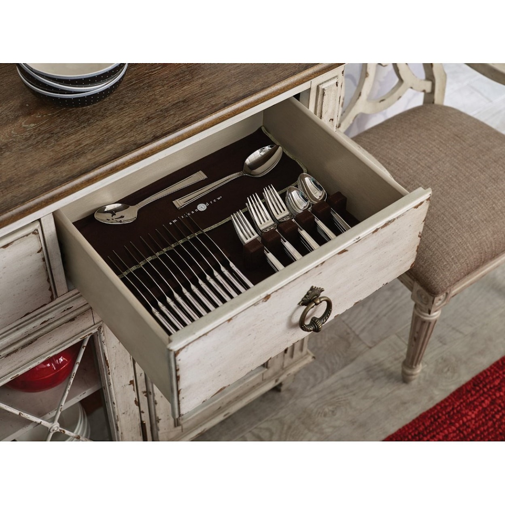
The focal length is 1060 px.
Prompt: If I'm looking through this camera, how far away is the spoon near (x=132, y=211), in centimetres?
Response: 192

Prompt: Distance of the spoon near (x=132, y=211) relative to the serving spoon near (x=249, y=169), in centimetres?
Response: 24

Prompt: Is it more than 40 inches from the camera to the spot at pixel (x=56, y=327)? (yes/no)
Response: yes

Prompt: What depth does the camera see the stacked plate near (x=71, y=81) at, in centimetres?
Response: 176

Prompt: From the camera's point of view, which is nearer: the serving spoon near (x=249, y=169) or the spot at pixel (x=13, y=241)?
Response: spot at pixel (x=13, y=241)

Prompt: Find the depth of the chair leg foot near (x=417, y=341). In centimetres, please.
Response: 246

